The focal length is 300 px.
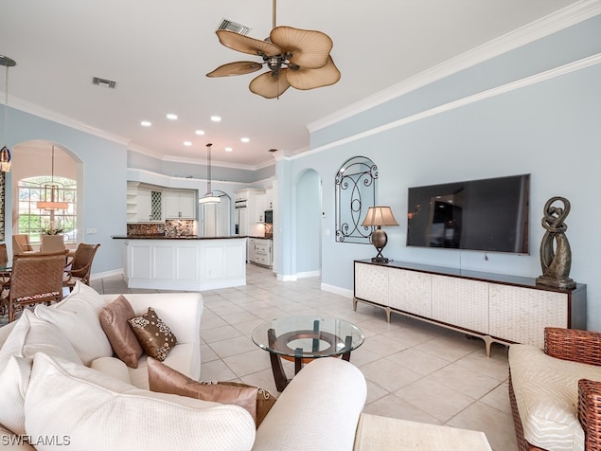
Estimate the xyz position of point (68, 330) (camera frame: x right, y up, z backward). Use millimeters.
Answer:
(-1179, -532, -1511)

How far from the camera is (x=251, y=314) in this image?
434 cm

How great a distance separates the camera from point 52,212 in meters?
9.09

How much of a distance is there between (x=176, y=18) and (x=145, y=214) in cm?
680

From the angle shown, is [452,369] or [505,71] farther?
[505,71]

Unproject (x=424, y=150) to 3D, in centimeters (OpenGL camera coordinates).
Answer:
(169, 102, -406)

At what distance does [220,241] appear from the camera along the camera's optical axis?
6115 mm

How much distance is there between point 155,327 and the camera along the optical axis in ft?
6.73

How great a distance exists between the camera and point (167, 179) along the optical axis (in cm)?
894

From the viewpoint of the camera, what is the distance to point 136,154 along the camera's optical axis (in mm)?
7989

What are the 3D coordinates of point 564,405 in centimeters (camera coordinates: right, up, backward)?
(125, -85, -141)

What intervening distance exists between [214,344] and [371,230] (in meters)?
2.93

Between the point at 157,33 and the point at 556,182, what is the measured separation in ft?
14.4

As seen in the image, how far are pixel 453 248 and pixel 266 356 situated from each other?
2464mm

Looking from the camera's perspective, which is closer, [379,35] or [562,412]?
[562,412]

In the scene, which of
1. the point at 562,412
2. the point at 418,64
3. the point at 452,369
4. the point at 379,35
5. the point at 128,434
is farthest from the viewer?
the point at 418,64

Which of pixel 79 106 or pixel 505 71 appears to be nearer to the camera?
pixel 505 71

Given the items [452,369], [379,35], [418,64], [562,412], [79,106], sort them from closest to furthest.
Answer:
[562,412] < [452,369] < [379,35] < [418,64] < [79,106]

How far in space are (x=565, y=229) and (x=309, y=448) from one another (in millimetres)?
2908

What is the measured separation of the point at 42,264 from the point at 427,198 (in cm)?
471

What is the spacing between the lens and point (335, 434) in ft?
3.01

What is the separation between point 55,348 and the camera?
3.83ft

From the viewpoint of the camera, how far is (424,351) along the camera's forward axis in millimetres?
3098
